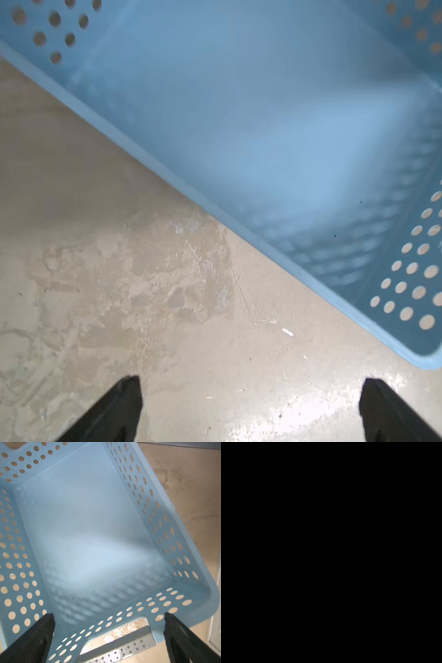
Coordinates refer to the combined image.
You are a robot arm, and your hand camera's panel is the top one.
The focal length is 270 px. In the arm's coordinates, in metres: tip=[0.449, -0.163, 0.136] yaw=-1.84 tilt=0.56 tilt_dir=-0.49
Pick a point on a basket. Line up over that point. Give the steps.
Basket: pixel (278, 126)
Going straight down, the gripper lands at: (234, 321)
Offset right in the image ≈ 0.033 m
Offset up in the image ≈ 0.139 m
Image right, in the arm's axes = (cos(yaw), sin(yaw)) = (cos(-1.84), sin(-1.84)) = (-0.266, -0.964)
Image up, in the arm's axes = (-sin(yaw), cos(yaw)) = (0.964, -0.266)
Move = offset right · image right + offset up · image up = 0.033 · (-0.266, -0.964) + 0.139 · (0.964, -0.266) = (0.125, -0.069) m
Target = tip + move = (0.449, -0.163) + (0.125, -0.069) = (0.574, -0.232) m
Length of the move = √(0.125² + (-0.069)²) = 0.143 m
Lined up to begin with (within 0.02 m)? 0.143 ≥ 0.02, so no
